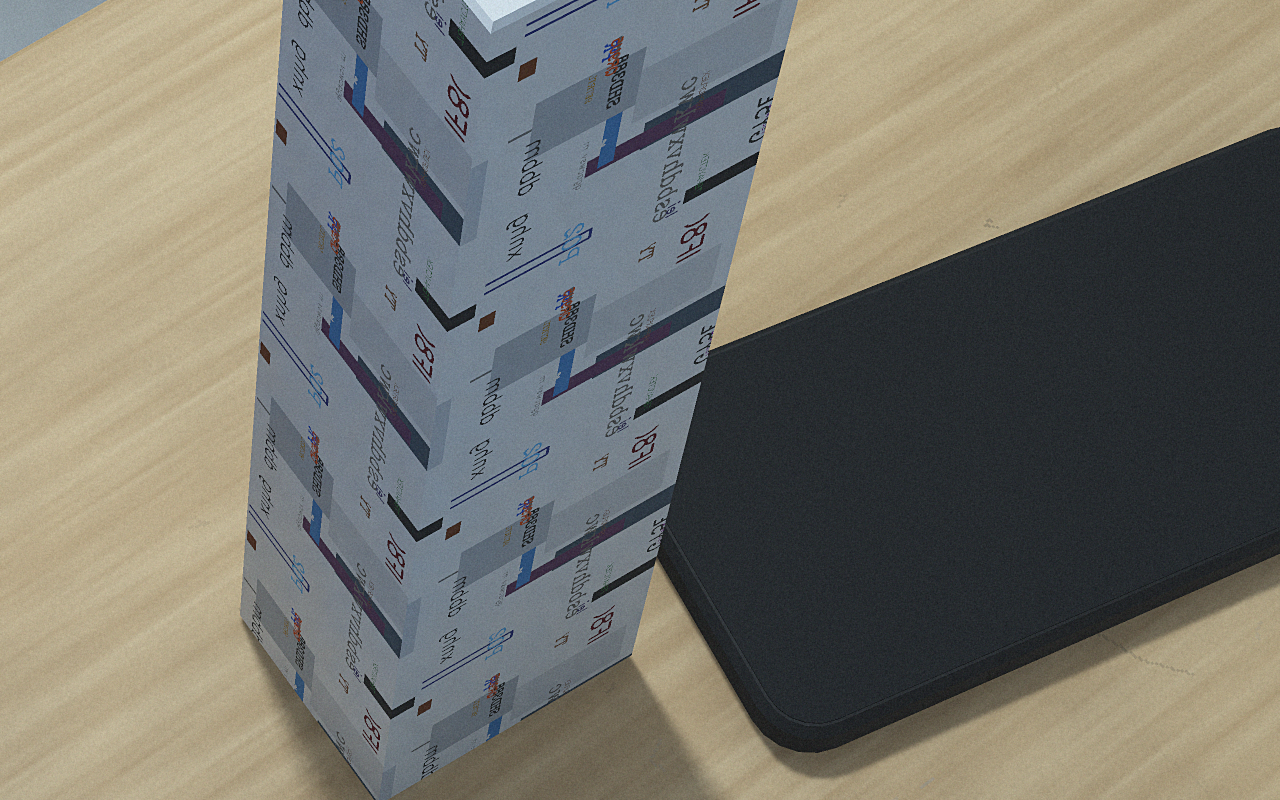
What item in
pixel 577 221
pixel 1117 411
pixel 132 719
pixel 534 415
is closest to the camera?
pixel 577 221

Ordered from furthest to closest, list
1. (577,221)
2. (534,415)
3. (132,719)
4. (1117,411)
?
(1117,411) > (132,719) > (534,415) > (577,221)

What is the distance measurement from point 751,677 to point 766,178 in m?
0.10

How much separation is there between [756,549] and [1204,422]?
82 mm

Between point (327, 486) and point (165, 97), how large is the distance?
0.456 feet

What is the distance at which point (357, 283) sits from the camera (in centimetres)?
52.8

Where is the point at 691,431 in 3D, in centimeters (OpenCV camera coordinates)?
(0.9, 0.5, 66.3)

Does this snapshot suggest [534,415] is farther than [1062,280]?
No

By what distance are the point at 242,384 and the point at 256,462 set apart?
6.9 cm

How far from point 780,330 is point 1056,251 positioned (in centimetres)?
5.2

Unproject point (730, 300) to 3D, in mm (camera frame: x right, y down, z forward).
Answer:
(15, -17, 687)

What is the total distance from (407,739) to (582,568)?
0.04 m

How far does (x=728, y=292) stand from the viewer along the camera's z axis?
68.8cm

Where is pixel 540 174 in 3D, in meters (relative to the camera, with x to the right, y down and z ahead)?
(-0.012, -0.028, 0.491)

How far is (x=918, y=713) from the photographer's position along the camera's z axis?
0.65 meters

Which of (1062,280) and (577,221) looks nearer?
(577,221)

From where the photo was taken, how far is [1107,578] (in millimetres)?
658

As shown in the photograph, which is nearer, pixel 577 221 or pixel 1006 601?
pixel 577 221

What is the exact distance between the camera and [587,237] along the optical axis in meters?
0.51

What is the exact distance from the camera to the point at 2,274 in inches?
26.48

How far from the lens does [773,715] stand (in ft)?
2.10

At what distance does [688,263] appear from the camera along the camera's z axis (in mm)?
540

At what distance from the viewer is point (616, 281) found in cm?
53.0
